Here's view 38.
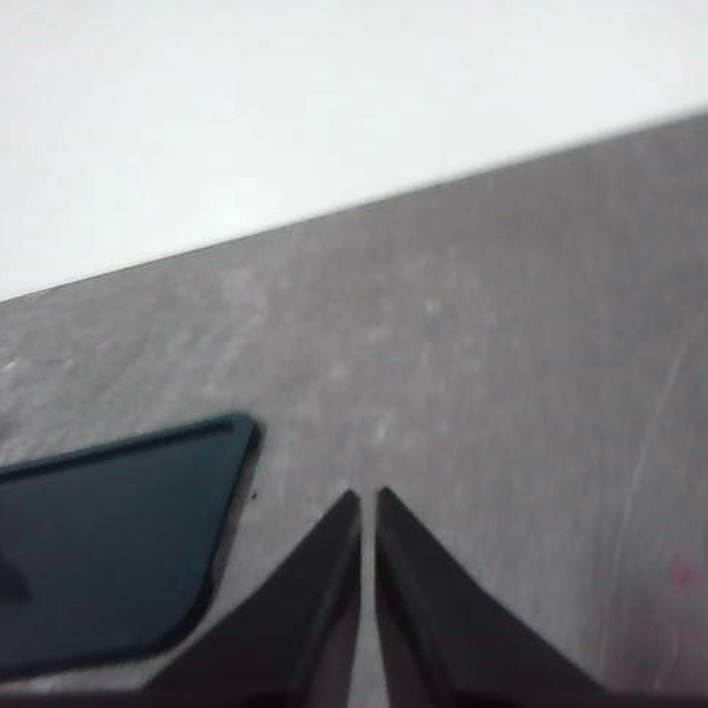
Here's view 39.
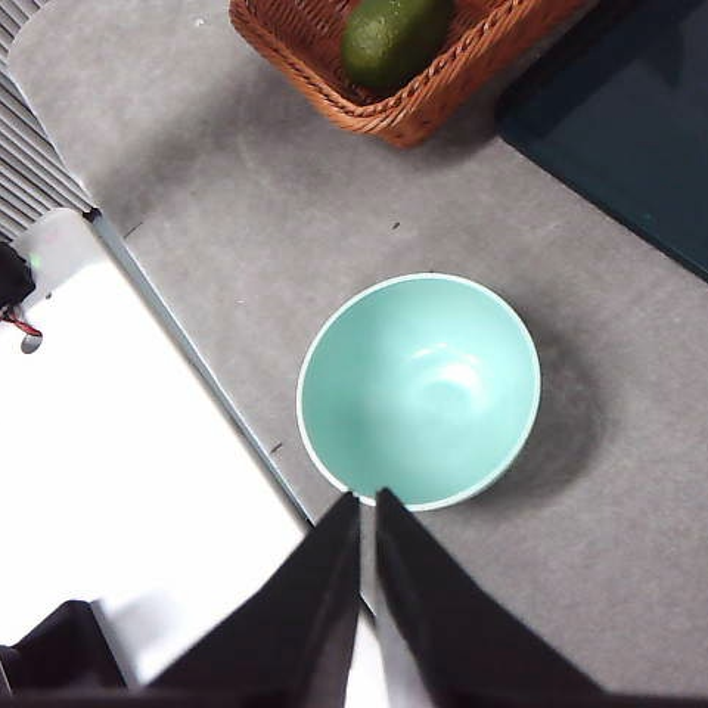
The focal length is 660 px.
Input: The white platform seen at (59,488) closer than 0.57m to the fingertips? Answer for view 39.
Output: Yes
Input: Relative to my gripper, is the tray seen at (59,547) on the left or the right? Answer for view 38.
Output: Left
